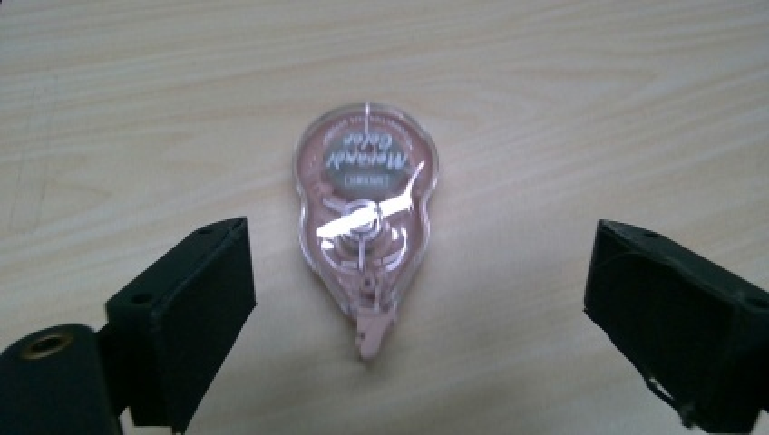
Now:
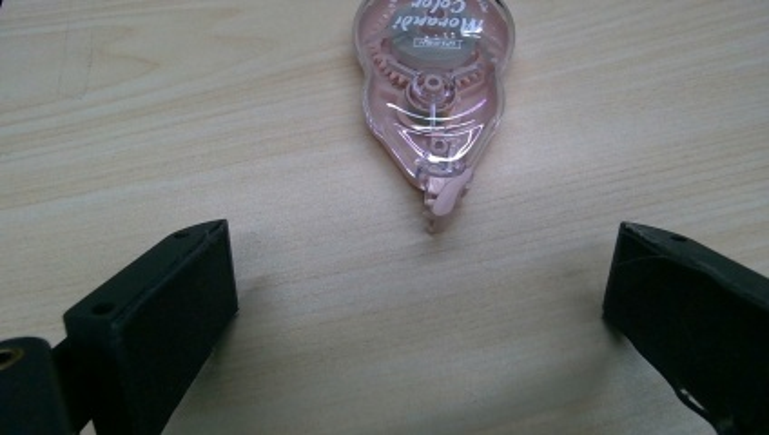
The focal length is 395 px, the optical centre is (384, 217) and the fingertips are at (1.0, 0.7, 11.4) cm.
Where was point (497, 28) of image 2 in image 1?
[422, 159]
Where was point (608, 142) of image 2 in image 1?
[525, 259]
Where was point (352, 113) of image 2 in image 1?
[293, 240]
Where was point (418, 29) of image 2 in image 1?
[349, 167]
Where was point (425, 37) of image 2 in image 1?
[355, 173]
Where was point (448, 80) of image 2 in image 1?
[378, 212]
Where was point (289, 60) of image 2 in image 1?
[235, 186]
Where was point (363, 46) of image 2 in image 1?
[302, 176]
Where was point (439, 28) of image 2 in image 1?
[368, 164]
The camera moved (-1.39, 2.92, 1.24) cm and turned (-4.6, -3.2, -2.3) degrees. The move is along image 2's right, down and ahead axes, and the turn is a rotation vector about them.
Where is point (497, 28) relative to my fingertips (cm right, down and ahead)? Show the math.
Same point in image 1: (422, 159)
Lens distortion: small
With the camera's turn undone = (422, 159) rotated by (4.6, 3.2, 2.3) degrees = (448, 128)
Disparity in y = 128 - 28 = 100 px
Pixels from centre = 128 - 217 = -89 px
Depth = (focal length × move down - pixels from centre × move ahead) / disparity = (395 × 2.92 - (-89) × 1.24) / 100 = (1153.4 - (-110.36)) / 100 = 1263.76 / 100 = 12.6 cm
Right of the camera = (x - centre x) × depth / focal length = (497 - 384) × 12.6 / 395 = 3.6 cm
Down from the camera = (y - centre y) × depth / focal length = (28 - 217) × 12.6 / 395 = -6.0 cm
From the fingertips = (right, down, depth) - fingertips = (3.6, -6.0, 12.6) - (1.0, 0.7, 11.4) = (2.6, -6.7, 1.2) cm
Between the fingers? no
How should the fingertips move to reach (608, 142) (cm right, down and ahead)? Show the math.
Same point in image 1: (525, 259)
Lens distortion: small
With the camera's turn undone = (525, 259) rotated by (4.6, 3.2, 2.3) degrees = (548, 234)
Disparity in y = 234 - 142 = 92 px
Pixels from centre = 234 - 217 = 17 px
Depth = (focal length × move down - pixels from centre × move ahead) / disparity = (395 × 2.92 - 17 × 1.24) / 92 = (1153.4 - 21.08) / 92 = 1132.32 / 92 = 12.3 cm
Right of the camera = (x - centre x) × depth / focal length = (608 - 384) × 12.3 / 395 = 7.0 cm
Down from the camera = (y - centre y) × depth / focal length = (142 - 217) × 12.3 / 395 = -2.3 cm
From the fingertips = (right, down, depth) - fingertips = (7.0, -2.3, 12.3) - (1.0, 0.7, 11.4) = (6.0, -3.0, 0.9) cm
Between the fingers? no
